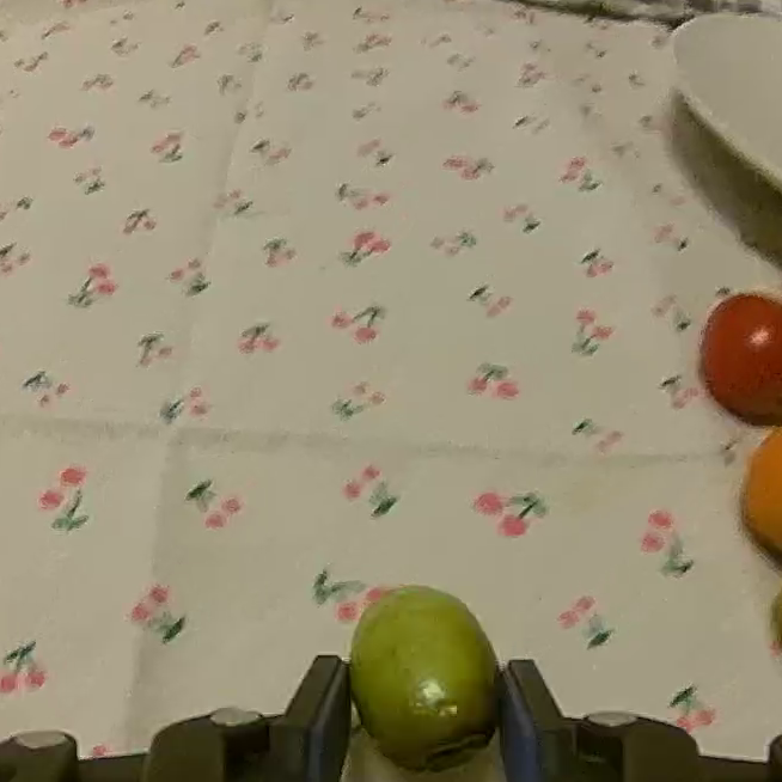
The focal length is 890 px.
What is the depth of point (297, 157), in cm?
30.8
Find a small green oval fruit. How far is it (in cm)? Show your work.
Pixel: (423, 677)
Endpoints: (417, 586), (431, 770)
Span in the image = √((431 − 417)² + (770 − 586)²) = 185 px
True span ≈ 3.2 cm
Distance = focal length × true span ÷ span in the image = 890 × 3.2 ÷ 185 = 15.4 cm
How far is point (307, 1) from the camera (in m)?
0.392
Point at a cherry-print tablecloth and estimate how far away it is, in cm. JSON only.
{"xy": [152, 384], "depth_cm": 23.3}
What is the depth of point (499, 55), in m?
0.372
